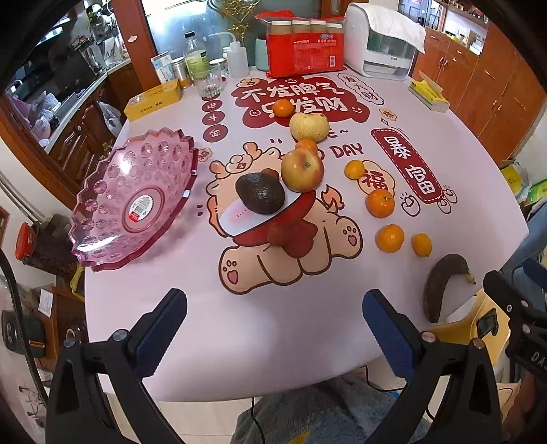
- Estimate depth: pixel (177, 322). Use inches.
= 3.7
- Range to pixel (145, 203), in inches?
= 12.7
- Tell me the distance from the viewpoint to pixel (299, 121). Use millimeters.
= 326
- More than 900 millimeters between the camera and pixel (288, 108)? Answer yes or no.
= no
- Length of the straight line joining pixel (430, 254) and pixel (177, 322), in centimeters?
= 34.8
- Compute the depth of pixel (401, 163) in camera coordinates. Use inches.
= 13.7
